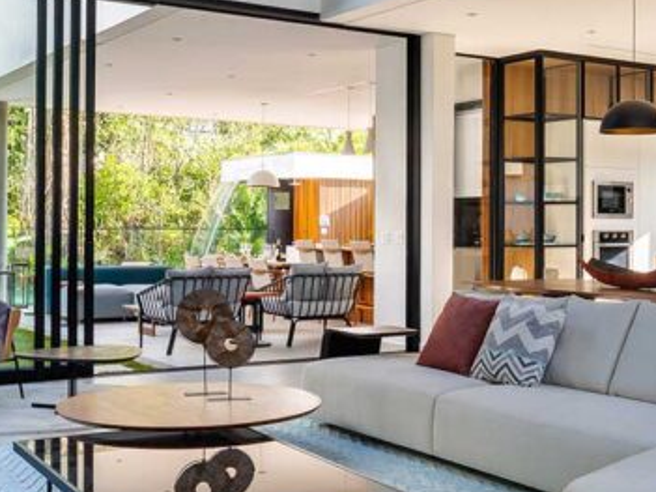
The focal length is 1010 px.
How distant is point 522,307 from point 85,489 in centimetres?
232

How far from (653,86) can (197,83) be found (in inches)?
202

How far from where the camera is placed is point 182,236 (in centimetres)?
1686

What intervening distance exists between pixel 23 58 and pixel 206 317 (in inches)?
136

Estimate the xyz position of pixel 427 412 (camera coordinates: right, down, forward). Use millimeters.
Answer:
(463, 770, 4664)

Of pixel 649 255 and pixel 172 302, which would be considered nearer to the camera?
pixel 172 302

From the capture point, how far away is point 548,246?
9976 mm

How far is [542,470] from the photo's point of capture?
3.96m

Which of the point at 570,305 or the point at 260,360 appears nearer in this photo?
the point at 570,305

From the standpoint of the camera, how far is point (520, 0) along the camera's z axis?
755 cm

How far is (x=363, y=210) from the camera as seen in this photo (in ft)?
48.4

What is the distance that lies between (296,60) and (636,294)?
17.3 feet

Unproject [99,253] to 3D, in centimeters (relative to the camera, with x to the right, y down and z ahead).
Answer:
(-351, 12, 1624)

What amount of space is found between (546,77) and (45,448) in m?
7.02

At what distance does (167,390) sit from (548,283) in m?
2.81

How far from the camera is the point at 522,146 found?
9.98 m

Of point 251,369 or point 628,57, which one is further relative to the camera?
point 628,57

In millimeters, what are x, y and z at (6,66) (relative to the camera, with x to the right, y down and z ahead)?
(-2204, -1243, 7280)

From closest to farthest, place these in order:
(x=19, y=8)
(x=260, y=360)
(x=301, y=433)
1. (x=301, y=433)
2. (x=19, y=8)
3. (x=260, y=360)

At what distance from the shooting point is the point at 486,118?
395 inches

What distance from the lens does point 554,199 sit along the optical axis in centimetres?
995

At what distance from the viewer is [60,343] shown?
7471 millimetres

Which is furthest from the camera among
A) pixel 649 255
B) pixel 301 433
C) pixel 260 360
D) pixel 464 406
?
pixel 649 255
